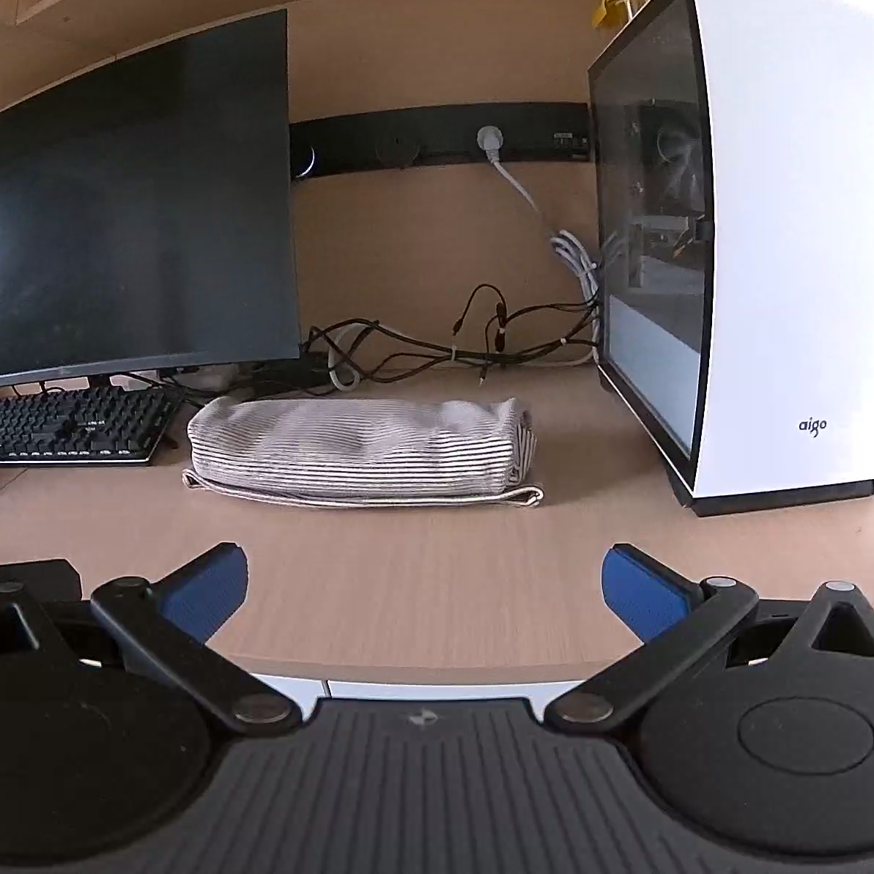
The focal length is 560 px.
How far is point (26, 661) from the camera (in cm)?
5.6
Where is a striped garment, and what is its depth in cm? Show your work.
Pixel: (349, 452)
Endpoints: (192, 452), (533, 453)
Span in the image = sqrt((533 - 192)**2 + (453 - 452)**2) = 341 px
Actual span ~ 29.5 cm
Distance = focal length * actual span / span in the image = 560 * 29.5 / 341 = 48.4 cm
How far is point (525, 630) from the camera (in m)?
0.315
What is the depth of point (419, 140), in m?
0.672
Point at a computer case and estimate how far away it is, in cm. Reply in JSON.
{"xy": [755, 148], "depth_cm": 29.6}
